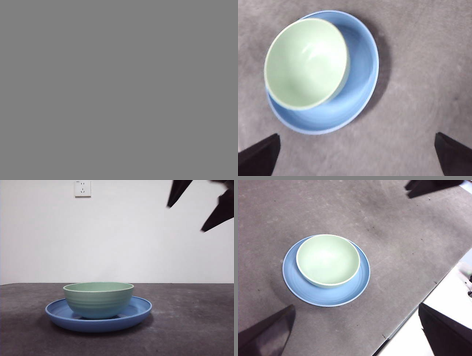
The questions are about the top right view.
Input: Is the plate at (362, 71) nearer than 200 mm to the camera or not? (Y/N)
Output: N
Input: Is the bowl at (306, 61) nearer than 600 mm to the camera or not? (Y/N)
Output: Y
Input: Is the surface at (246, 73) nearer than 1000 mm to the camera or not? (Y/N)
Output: Y
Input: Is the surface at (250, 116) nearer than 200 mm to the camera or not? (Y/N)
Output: N
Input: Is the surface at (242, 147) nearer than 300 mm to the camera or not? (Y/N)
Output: N
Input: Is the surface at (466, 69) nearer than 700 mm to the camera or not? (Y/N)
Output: Y
